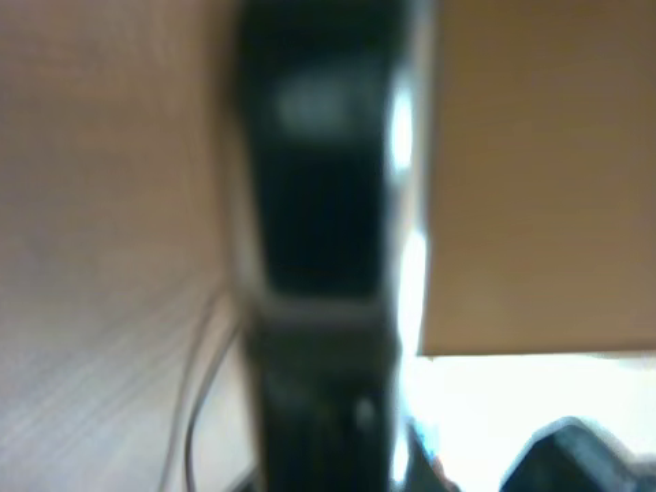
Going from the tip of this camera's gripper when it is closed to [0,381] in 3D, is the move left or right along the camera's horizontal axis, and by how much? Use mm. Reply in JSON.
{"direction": "left", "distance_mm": 130}

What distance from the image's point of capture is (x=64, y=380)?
206 mm

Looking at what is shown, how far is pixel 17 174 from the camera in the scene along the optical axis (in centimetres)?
19.6

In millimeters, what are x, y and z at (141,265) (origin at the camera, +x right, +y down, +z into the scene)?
(-111, 12, 273)

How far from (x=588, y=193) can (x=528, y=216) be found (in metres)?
0.116

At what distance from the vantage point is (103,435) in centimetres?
22.4

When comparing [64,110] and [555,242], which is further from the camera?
[555,242]

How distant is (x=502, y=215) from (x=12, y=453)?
837 millimetres

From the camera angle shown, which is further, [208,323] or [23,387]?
[208,323]

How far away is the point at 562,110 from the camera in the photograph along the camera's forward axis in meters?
0.767

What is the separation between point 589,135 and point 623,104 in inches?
2.88

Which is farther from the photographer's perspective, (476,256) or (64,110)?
(476,256)

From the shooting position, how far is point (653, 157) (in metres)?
0.759

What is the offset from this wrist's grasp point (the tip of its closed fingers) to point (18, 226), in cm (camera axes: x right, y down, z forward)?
(-13.5, -4.2, 9.9)

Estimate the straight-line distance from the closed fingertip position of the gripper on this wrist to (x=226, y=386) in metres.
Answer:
0.289

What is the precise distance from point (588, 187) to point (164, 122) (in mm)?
776

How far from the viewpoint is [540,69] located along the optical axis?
75.1cm

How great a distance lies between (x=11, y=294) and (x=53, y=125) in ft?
0.279

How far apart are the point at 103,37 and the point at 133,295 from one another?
0.151m

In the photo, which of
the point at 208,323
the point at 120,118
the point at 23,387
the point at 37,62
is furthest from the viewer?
the point at 208,323

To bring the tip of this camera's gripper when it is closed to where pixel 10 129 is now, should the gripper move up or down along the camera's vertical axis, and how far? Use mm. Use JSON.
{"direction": "up", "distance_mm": 83}

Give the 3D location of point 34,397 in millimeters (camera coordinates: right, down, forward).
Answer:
(-120, 62, 189)

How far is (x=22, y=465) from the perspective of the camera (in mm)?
180

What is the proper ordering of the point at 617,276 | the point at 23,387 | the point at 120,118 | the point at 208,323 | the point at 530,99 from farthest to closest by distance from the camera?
the point at 617,276 → the point at 530,99 → the point at 208,323 → the point at 120,118 → the point at 23,387

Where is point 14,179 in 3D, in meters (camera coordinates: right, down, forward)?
(-0.132, -0.028, 0.194)

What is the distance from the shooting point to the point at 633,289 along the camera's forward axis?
2.807 feet

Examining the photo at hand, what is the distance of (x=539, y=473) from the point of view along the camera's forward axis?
0.170 metres
